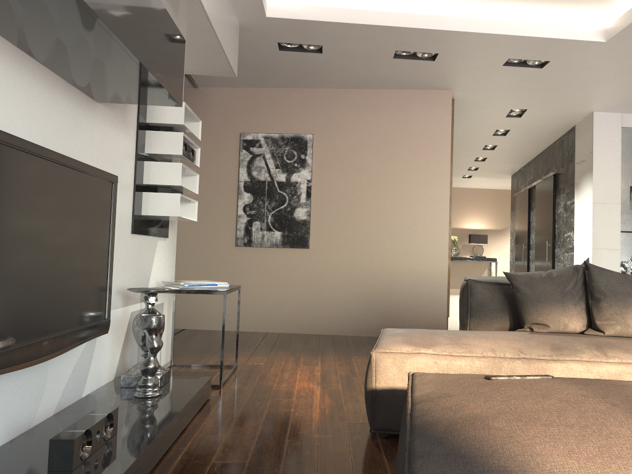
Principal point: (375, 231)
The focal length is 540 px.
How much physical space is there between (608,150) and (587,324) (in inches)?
153

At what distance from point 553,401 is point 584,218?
5.35 metres

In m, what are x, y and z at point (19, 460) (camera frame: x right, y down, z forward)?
(-1.12, 0.72, 1.70)

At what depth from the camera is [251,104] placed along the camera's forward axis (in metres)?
5.61

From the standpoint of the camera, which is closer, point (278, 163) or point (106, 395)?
point (106, 395)

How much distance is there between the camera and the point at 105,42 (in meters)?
1.77

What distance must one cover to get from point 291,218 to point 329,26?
2066 mm

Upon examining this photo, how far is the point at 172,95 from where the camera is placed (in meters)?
2.37

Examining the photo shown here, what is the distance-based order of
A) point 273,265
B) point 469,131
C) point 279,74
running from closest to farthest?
point 279,74 < point 273,265 < point 469,131

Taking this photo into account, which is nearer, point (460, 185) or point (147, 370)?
point (147, 370)

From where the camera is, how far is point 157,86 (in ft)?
7.33

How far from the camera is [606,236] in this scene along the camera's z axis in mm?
6039

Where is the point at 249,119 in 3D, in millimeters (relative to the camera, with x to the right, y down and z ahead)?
(-1299, -1157, 5599)

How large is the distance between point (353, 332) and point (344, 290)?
43 cm

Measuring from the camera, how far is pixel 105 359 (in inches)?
107

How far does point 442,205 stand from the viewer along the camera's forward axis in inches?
214

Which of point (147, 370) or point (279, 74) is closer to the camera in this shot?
point (147, 370)

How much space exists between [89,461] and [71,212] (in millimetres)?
866

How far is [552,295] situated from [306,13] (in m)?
2.65

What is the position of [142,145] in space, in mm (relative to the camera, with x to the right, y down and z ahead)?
(-1337, -492, 3120)

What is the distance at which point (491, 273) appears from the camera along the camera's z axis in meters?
12.7

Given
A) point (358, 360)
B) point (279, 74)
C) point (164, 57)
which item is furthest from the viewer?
point (279, 74)

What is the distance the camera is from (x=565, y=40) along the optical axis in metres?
4.18
